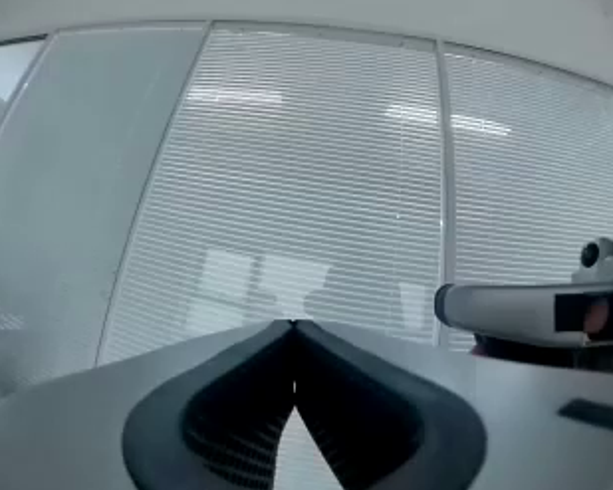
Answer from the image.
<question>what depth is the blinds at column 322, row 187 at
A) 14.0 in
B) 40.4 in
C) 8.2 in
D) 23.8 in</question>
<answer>B) 40.4 in</answer>
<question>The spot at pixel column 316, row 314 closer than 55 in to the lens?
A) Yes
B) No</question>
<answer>A) Yes</answer>
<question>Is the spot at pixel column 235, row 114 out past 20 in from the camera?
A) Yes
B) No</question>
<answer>A) Yes</answer>
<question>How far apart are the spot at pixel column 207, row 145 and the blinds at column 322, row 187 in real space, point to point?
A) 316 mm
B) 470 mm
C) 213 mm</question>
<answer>B) 470 mm</answer>
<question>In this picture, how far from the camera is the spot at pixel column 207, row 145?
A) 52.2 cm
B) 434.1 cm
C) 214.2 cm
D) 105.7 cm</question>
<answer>D) 105.7 cm</answer>
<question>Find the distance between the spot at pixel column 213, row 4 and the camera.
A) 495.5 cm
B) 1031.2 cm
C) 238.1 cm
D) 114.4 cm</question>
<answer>D) 114.4 cm</answer>
